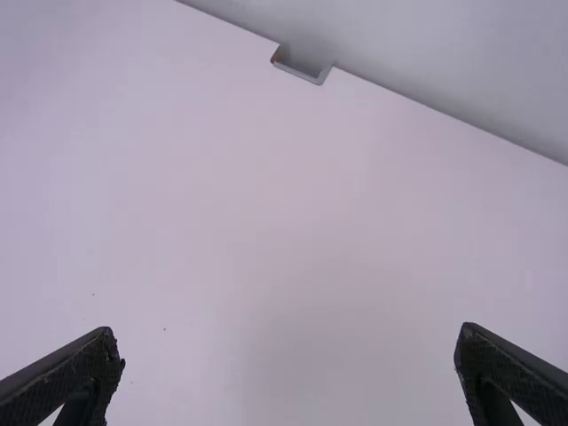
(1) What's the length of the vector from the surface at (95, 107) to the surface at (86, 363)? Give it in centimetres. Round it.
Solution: 35 cm
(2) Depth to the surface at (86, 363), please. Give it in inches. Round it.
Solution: 3 in
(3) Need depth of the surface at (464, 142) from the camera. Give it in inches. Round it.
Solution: 14 in
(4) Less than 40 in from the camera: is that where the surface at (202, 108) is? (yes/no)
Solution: yes
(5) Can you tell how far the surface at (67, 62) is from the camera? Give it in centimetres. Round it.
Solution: 37 cm
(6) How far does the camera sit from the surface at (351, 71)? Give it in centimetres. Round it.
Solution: 41 cm
